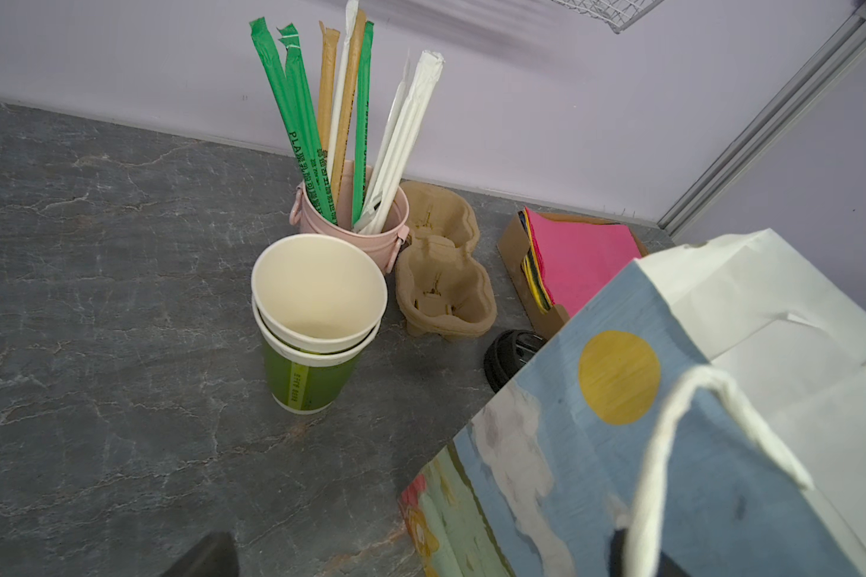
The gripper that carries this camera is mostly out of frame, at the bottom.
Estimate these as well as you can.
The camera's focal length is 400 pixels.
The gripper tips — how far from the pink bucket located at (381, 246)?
About 28cm

